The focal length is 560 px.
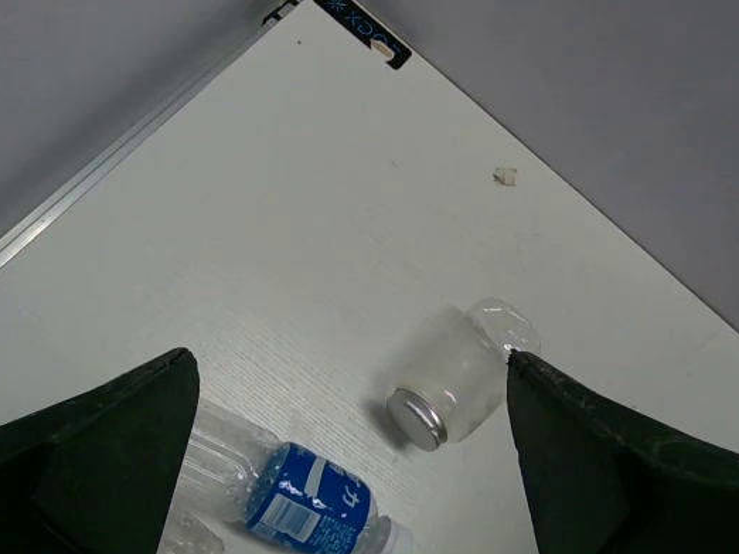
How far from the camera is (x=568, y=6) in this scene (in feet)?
1.546

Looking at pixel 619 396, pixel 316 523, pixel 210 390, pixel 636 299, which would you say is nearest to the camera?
pixel 316 523

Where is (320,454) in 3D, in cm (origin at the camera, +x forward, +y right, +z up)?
(42.7, -3.8, -13.8)

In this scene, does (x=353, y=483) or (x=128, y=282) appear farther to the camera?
(x=128, y=282)

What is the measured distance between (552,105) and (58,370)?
19.21 inches

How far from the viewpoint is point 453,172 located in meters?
0.555

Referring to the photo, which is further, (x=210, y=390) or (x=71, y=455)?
(x=210, y=390)

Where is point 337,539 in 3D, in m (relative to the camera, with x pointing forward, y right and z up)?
(0.355, -0.021, -0.171)

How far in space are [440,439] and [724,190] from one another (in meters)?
0.354

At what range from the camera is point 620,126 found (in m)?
0.524

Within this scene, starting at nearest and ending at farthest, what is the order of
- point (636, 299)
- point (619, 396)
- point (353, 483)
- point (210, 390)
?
point (353, 483) < point (210, 390) < point (619, 396) < point (636, 299)

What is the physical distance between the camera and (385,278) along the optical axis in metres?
0.493

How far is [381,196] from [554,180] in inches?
8.02

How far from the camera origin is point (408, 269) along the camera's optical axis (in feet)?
1.651

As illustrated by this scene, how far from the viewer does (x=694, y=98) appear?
469mm

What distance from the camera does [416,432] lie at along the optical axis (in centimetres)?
42.4

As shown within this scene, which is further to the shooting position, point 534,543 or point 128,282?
point 534,543

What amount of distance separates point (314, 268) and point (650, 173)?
0.340 meters

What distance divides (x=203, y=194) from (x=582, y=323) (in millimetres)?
378

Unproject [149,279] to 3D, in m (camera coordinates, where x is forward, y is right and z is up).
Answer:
(0.425, -0.169, -0.002)

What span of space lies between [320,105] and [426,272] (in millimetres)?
186

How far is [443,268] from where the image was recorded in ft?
1.694

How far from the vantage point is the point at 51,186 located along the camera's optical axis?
0.434 meters
